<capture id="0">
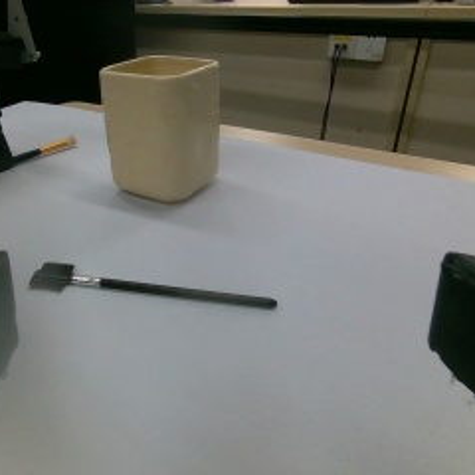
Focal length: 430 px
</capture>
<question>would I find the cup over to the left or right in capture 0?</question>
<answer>left</answer>
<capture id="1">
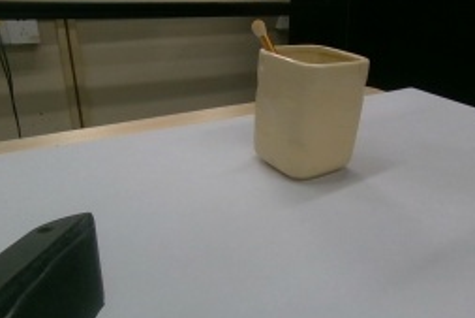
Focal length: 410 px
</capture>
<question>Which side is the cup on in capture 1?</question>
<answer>right</answer>
